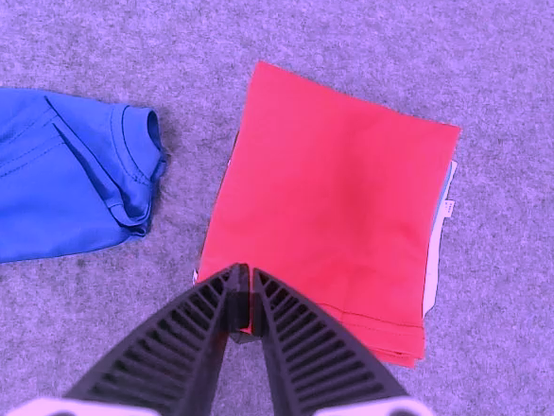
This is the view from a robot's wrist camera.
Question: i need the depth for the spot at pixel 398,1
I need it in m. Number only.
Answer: 0.403

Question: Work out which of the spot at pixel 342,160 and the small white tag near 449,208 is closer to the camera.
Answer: spot at pixel 342,160

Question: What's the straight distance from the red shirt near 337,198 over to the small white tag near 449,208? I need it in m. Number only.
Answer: 0.118

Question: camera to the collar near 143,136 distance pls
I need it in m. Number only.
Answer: 0.293

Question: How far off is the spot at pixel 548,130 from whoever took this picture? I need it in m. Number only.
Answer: 0.422

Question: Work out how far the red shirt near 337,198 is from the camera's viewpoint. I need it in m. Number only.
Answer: 0.283

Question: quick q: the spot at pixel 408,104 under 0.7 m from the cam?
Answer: yes

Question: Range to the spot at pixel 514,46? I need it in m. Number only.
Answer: 0.429

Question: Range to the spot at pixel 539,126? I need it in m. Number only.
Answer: 0.419

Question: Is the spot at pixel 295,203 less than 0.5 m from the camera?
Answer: yes

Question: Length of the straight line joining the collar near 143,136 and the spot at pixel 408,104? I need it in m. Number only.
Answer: 0.236

